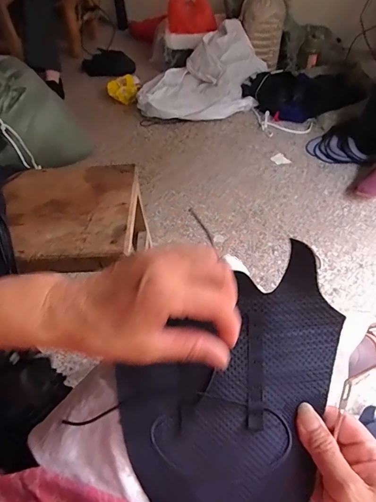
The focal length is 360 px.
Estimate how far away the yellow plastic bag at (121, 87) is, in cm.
160.9
